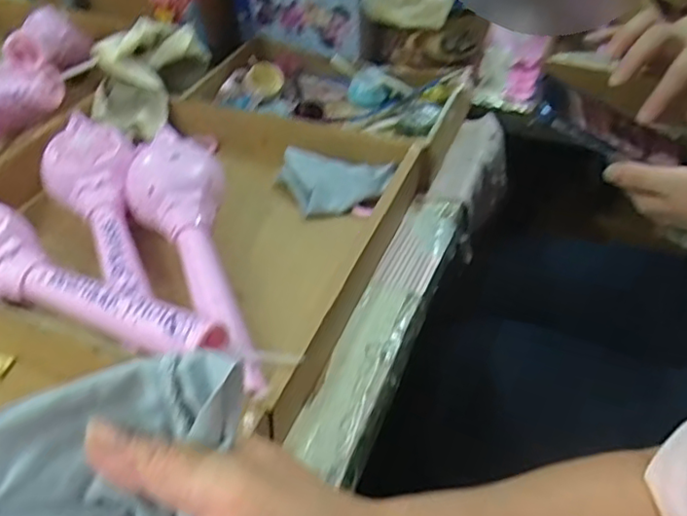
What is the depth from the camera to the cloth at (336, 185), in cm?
63.6
